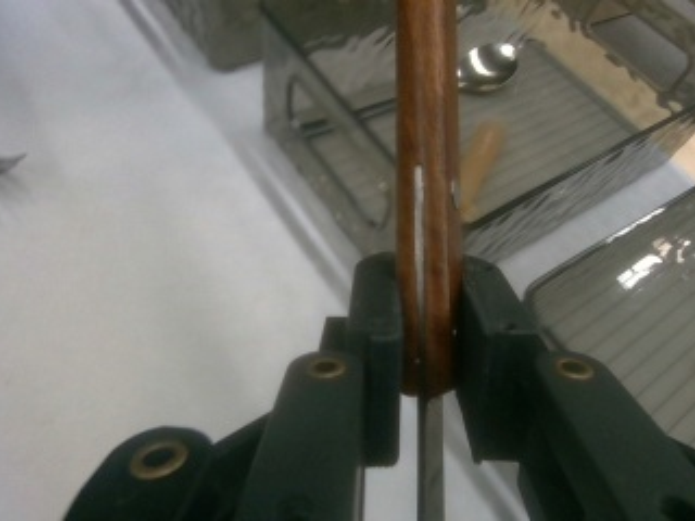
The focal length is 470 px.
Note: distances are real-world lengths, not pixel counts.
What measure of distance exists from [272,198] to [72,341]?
0.115 m

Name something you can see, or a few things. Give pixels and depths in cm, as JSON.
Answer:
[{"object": "brown handle", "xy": [426, 161], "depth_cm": 9.0}]

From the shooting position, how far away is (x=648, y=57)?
1.052ft

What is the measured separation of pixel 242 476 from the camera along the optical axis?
63mm

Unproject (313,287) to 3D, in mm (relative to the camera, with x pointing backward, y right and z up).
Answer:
(-236, -16, -13)

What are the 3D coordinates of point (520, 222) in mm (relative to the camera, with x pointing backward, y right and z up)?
(-210, 79, 17)

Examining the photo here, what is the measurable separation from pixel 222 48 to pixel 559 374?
292 mm

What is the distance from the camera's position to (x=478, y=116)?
1.052ft

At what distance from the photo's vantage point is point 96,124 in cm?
27.1

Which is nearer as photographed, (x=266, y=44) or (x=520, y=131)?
(x=266, y=44)

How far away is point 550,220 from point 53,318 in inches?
9.61

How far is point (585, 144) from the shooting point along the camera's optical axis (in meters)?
0.324

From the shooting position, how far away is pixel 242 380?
207 millimetres

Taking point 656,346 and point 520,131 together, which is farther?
point 520,131

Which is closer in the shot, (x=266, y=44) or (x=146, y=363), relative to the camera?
(x=146, y=363)

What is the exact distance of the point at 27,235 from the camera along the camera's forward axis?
9.03 inches

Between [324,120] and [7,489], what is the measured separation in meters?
0.197

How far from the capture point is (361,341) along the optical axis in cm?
7.5
